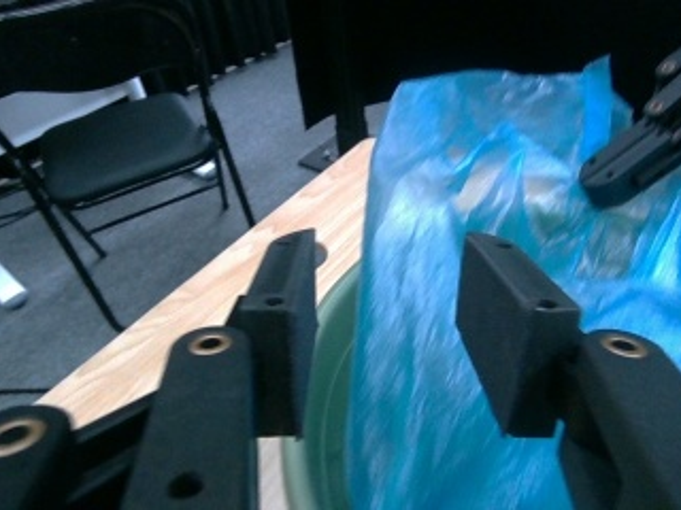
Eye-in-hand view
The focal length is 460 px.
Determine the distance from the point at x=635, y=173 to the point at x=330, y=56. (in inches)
about 53.6 inches
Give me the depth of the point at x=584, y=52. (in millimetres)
about 994 millimetres
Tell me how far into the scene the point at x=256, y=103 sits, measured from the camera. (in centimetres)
about 213.1 centimetres
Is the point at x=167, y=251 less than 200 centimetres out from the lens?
yep
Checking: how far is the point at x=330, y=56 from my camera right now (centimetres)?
about 142.5 centimetres
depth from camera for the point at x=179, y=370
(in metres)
about 0.063 metres
